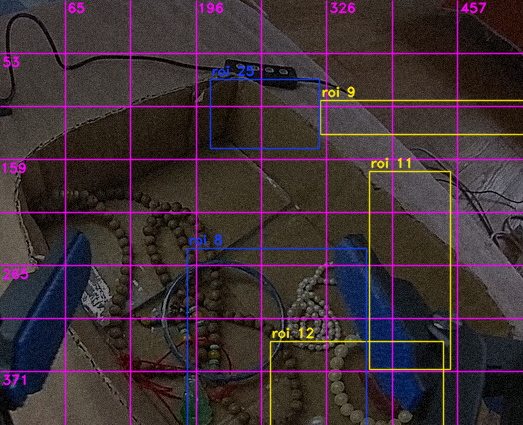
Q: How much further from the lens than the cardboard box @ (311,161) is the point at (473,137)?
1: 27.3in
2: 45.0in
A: 1
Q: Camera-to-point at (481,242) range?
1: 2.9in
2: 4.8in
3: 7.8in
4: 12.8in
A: 4
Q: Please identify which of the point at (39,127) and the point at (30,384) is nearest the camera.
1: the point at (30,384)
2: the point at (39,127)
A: 1
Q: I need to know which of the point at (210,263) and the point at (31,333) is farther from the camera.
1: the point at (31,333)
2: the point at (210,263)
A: 2
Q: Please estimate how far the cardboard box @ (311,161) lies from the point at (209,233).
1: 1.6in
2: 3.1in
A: 2
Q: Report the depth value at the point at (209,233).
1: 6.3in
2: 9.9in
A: 2
